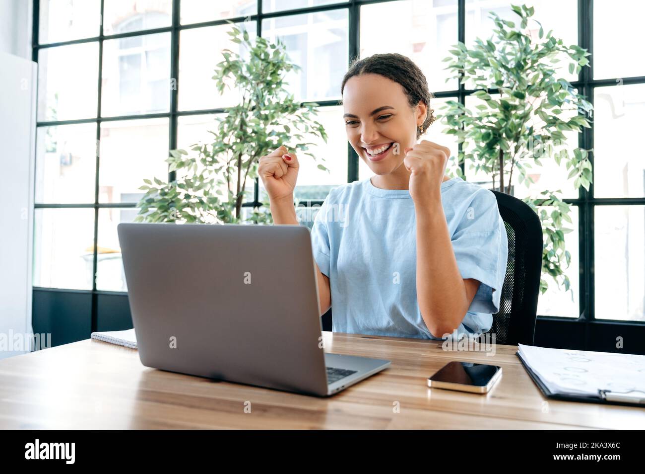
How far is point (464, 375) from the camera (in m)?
0.762
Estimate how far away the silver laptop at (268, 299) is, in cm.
72.9
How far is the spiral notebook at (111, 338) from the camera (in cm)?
108.8
